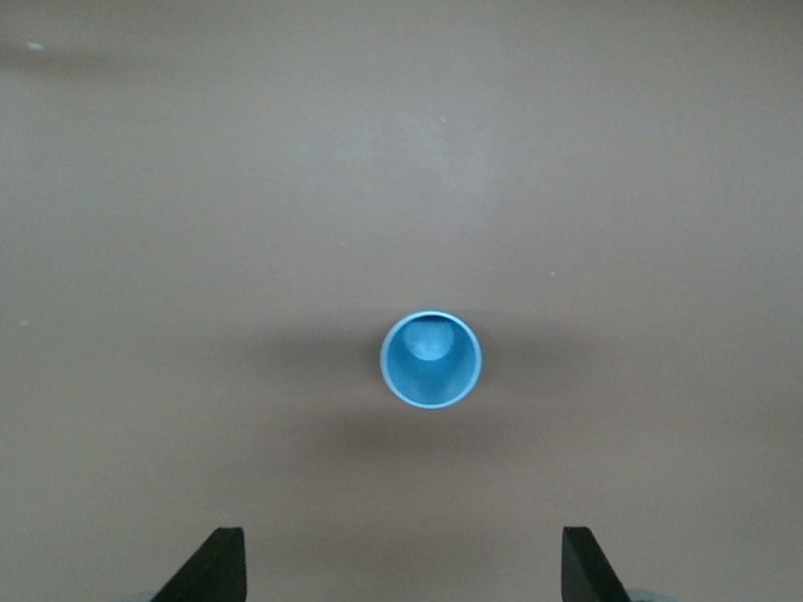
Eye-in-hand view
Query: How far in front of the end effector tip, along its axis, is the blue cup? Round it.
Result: 36cm
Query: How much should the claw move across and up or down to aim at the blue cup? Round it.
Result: Right by 0cm, up by 1cm
